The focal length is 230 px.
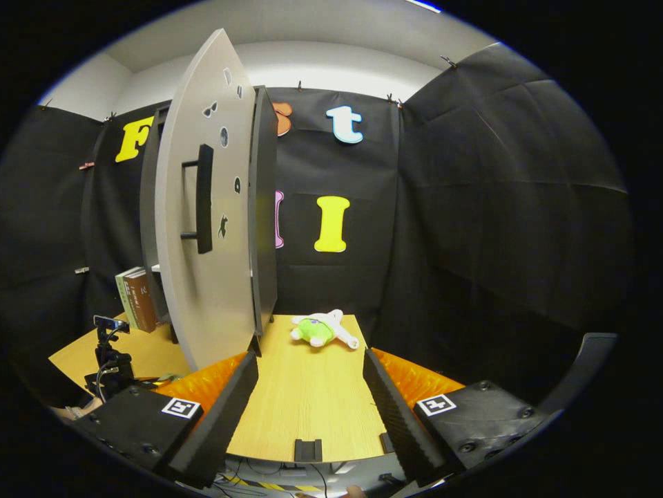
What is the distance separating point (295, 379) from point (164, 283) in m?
0.57

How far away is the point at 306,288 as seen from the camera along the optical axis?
3.748 ft

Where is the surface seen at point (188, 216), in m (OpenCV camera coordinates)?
(-0.177, -0.048, 0.230)

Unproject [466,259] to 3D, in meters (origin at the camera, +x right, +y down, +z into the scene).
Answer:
(0.485, 0.037, 0.685)

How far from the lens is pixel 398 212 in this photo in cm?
112.6

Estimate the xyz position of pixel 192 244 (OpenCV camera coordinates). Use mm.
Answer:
(-180, -8, 246)

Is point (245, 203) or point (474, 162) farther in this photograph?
point (474, 162)

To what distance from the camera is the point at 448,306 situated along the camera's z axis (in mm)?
766

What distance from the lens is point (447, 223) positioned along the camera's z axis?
77.9 cm

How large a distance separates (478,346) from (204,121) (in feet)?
3.27

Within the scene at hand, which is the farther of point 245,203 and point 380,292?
point 380,292

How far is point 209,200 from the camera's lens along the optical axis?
0.22 m

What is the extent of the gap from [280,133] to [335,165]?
33.2 centimetres

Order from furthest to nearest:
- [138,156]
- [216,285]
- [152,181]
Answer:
1. [138,156]
2. [152,181]
3. [216,285]

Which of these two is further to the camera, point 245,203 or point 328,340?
point 328,340

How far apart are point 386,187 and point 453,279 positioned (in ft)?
2.11

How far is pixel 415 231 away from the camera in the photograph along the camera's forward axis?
0.99 m

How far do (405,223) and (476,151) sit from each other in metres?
0.57

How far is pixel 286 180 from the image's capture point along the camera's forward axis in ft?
3.29

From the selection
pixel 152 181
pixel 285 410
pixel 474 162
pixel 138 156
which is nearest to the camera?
pixel 285 410

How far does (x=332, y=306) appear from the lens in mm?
1199

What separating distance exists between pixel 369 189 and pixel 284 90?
0.79 metres

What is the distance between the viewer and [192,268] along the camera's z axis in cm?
24.5
